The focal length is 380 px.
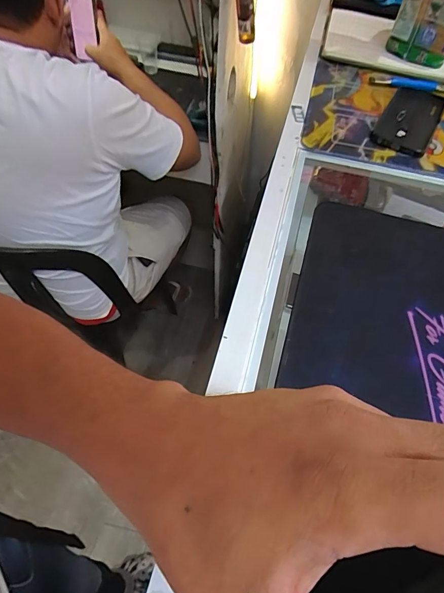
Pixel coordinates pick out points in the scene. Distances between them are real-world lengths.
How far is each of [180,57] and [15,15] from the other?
0.575 m

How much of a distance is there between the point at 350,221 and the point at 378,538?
0.387 metres

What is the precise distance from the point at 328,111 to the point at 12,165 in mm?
559

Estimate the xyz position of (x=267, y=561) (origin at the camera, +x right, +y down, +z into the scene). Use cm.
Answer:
(1.3, 7.7, 9.9)

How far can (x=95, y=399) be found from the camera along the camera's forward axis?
178 mm

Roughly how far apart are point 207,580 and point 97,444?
0.248 feet

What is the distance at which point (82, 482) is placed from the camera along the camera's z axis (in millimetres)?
1231

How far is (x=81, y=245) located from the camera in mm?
855

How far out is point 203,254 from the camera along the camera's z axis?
1.780 m

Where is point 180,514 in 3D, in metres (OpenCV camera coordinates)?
(-0.014, 0.074, 0.120)

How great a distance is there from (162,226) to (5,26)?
556mm

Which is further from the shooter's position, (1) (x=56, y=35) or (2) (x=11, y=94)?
(1) (x=56, y=35)

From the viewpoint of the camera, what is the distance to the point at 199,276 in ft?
5.840

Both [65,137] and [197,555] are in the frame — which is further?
[65,137]

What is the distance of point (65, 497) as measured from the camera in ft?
3.926

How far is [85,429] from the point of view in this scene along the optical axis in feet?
0.554

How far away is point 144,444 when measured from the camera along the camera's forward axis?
143 millimetres

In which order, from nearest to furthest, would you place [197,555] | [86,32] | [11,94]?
[197,555]
[11,94]
[86,32]

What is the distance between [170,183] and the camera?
4.013 ft

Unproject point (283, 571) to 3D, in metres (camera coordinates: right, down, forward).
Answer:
(0.018, 0.080, 0.098)

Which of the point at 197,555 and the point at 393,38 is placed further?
the point at 393,38

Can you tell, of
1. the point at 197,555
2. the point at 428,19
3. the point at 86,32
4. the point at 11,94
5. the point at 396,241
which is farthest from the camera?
the point at 86,32

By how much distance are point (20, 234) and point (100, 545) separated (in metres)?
0.926
